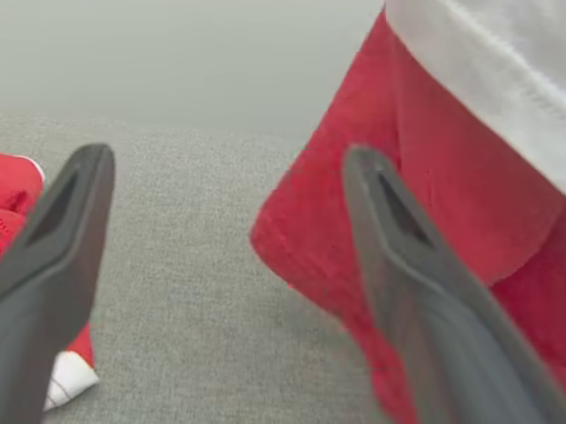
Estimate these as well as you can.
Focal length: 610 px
Between the spot at pixel (392, 289) and the spot at pixel (62, 414), the one more in the foreground is the spot at pixel (392, 289).
The front-to-back separation from the spot at pixel (257, 317) back to the spot at pixel (170, 4) is 0.400 meters.
From where the picture was taken, the spot at pixel (334, 41) is about 0.714 meters away.
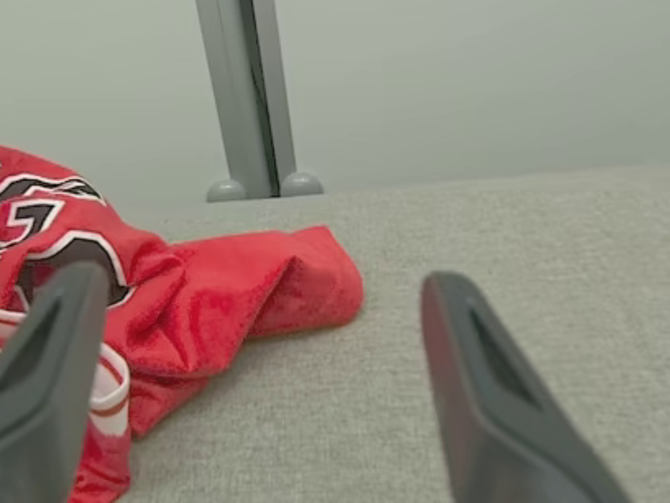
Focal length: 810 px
Between the spot at pixel (605, 188) and the spot at pixel (637, 469), the one more in the foreground is the spot at pixel (637, 469).
The front-to-back separation from the spot at pixel (547, 466) back to the spot at pixel (283, 244) is 0.225 meters.
From where the picture was taken, the spot at pixel (598, 61) is about 0.681 meters away.
